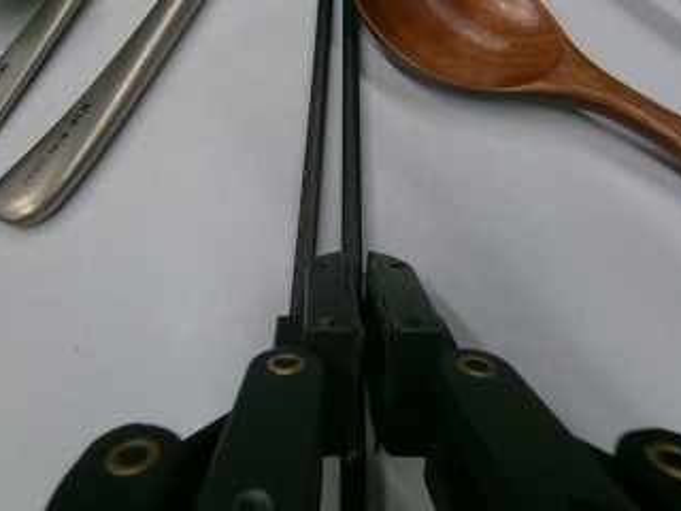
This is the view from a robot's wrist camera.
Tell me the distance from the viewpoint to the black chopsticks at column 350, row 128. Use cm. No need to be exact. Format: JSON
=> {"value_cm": 13}
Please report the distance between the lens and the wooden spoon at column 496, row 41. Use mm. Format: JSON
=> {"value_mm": 132}
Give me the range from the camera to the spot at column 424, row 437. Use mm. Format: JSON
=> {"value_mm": 76}
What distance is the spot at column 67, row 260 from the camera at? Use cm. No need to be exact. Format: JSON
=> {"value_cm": 11}
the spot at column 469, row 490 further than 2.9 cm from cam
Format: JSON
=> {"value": true}
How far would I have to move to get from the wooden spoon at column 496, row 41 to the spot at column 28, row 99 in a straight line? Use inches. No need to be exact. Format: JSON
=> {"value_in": 5}
